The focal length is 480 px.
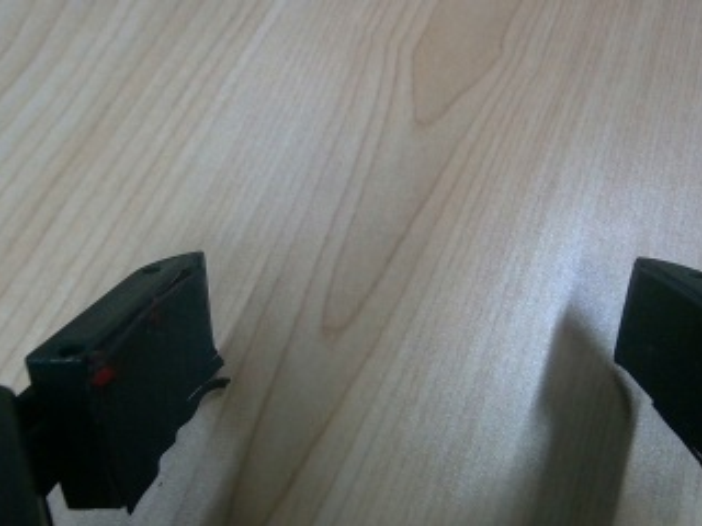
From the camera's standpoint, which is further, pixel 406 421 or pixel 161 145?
pixel 161 145

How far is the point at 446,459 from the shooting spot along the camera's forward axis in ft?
0.30

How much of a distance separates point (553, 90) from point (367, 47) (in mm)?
52

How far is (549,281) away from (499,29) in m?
0.08

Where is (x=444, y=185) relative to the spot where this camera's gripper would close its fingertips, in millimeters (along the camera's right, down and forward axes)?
(8, -26, 3)

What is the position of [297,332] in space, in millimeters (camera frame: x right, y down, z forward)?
(-12, 15, 104)

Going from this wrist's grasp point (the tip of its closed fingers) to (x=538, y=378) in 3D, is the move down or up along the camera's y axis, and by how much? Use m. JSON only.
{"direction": "down", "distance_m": 0.018}

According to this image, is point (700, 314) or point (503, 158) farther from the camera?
point (503, 158)

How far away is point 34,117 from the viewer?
0.13 metres

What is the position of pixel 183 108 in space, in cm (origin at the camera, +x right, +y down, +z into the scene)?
(-4.4, -4.1, 12.7)

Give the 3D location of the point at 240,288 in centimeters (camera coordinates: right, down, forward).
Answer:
(-2.5, 0.6, 10.8)

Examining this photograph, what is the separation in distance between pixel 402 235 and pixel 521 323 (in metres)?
0.03

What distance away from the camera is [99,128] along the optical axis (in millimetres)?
126

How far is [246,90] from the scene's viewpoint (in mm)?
128

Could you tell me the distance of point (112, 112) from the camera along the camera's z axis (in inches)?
5.01

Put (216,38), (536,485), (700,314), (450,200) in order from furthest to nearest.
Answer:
(216,38) → (450,200) → (536,485) → (700,314)

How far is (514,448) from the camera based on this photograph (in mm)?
93

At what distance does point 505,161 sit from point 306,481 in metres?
0.09

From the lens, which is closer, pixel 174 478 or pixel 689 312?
pixel 689 312

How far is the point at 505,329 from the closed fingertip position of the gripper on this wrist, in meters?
0.02

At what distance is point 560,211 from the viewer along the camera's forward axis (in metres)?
0.11

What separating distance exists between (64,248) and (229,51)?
68mm

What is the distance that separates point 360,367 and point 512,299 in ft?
0.12

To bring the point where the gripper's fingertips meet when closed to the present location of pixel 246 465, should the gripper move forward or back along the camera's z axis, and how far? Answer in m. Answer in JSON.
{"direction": "back", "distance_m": 0.018}

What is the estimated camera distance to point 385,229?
112 mm

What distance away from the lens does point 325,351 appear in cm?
10.2

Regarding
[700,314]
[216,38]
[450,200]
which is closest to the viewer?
[700,314]
